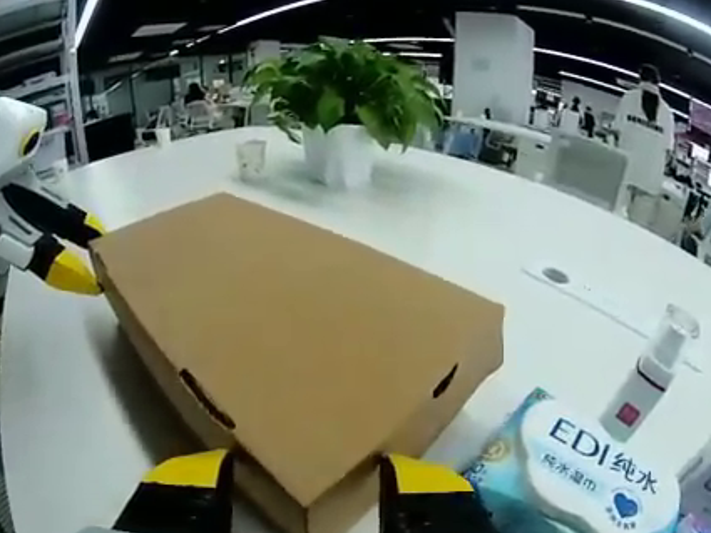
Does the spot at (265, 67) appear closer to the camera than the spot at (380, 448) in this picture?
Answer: Nope
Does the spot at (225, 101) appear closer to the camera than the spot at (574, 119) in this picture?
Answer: Nope
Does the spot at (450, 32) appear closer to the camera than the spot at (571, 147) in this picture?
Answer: Nope
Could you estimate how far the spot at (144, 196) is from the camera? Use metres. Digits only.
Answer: 0.65
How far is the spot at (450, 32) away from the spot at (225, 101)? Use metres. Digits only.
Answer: 3.90
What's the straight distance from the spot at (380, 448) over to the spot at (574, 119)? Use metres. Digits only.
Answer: 5.87
